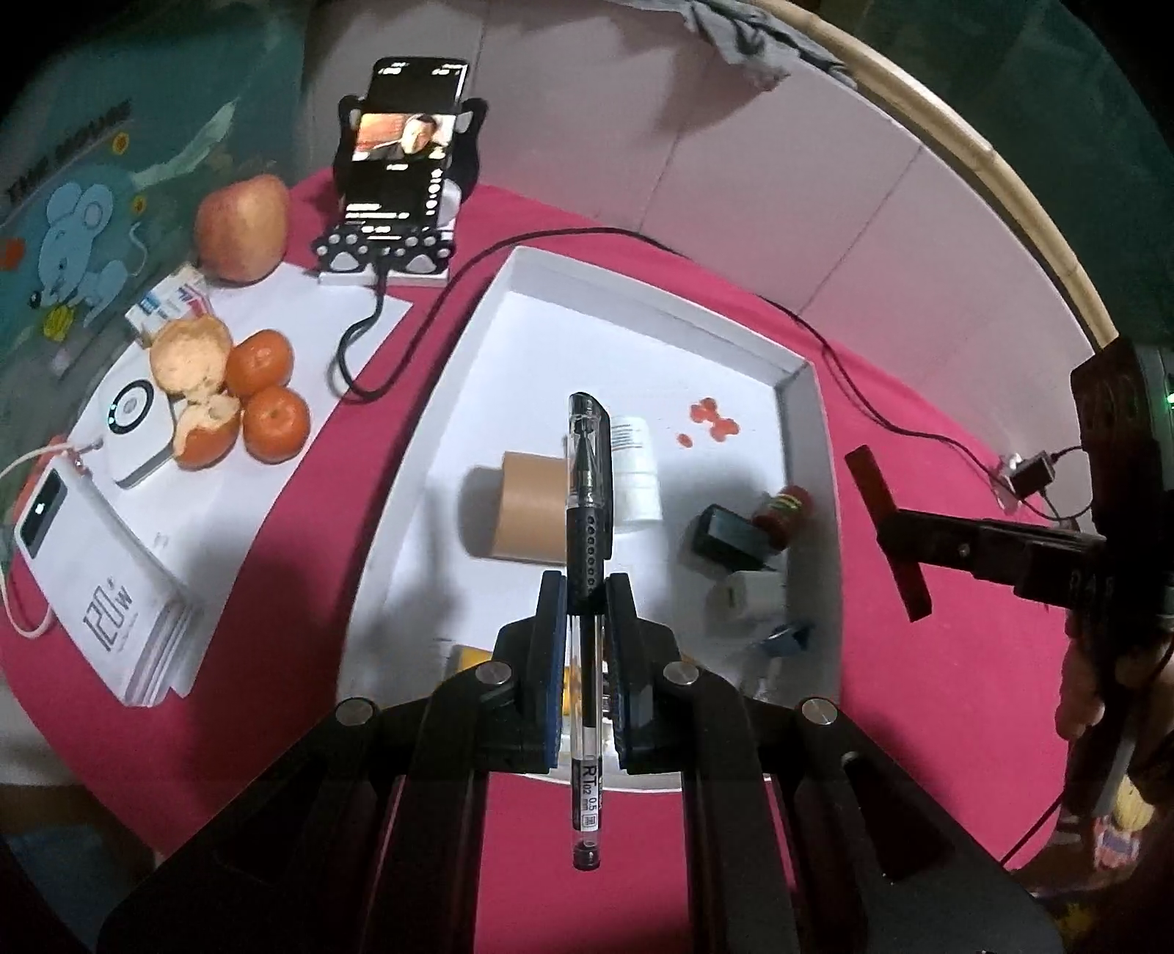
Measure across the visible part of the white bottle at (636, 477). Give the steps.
Actual size ≈ 5.9 cm
Edge pixels: (634, 417), (638, 525)
Apparent size = √((638 − 634)² + (525 − 417)²) = 108 px
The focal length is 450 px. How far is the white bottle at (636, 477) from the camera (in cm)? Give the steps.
Depth = focal length × actual size / apparent size = 450 × 5.9 / 108 = 24.6 cm
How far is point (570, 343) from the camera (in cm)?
31.2
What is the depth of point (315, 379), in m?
0.246
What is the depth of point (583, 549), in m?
0.120
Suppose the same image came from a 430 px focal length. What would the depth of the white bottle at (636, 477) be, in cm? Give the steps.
Depth = focal length × actual size / apparent size = 430 × 5.9 / 108 = 23.5 cm
